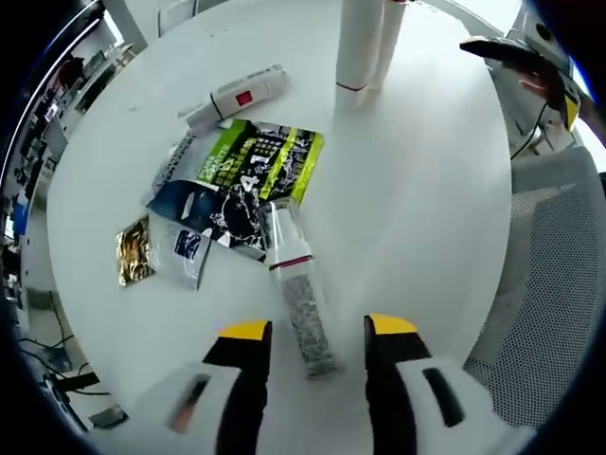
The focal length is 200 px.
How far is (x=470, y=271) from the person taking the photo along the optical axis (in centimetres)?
13.4

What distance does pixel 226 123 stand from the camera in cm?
17.5

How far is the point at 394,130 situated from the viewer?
0.553 feet

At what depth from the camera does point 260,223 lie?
0.13 metres

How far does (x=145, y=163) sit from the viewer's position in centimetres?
17.7

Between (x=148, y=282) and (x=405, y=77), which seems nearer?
(x=148, y=282)

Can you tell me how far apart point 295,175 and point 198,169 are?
0.306 feet

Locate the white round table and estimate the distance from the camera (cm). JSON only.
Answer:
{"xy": [417, 199], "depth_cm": 15.2}

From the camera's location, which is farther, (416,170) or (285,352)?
(416,170)

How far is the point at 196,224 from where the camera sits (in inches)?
5.93

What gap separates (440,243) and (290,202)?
12.9 centimetres

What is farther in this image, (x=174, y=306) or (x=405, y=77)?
(x=405, y=77)

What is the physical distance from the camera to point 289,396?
0.12 meters

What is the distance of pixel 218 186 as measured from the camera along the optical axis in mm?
156

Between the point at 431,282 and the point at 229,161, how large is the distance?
7.90 inches

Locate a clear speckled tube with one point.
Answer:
(298, 289)

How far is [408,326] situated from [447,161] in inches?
6.57

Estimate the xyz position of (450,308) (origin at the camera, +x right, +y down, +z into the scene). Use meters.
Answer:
(0.124, 0.071, 0.129)

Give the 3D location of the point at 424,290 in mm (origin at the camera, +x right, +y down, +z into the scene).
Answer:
(95, 51, 135)
